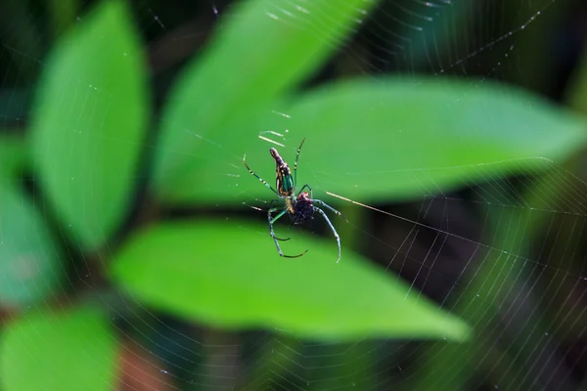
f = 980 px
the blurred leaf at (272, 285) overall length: 9.0cm.
